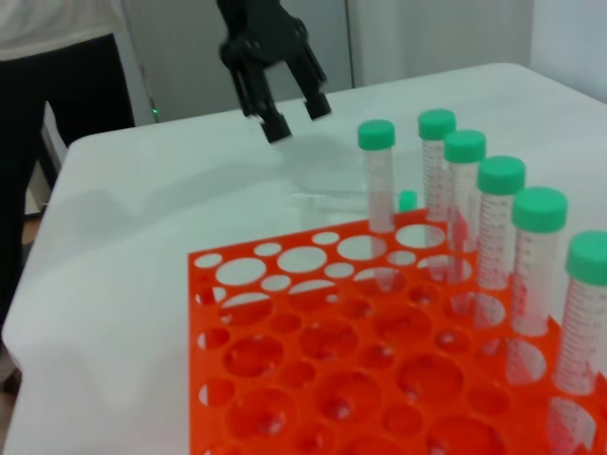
[request] How far does the camera sit from the spot at pixel (x=64, y=318) (centimeters)?
[reply] 41.5
[request] How far is the spot at pixel (x=110, y=422) from the spot at pixel (x=151, y=40) (centimeters)?
[reply] 195.1
[request] How far from the camera would you say the spot at pixel (x=514, y=420) is (centimeters)?
[reply] 23.2
[request] Estimate the camera's range to the spot at pixel (x=110, y=422). Give it in centimeters.
[reply] 33.0
[request] Can you tell how far the spot at pixel (x=151, y=40) is from the camera (centimeters)?
[reply] 205.9
[request] Compute the depth of the spot at pixel (x=154, y=63) in camera coordinates. Give it in centimeters.
[reply] 210.3
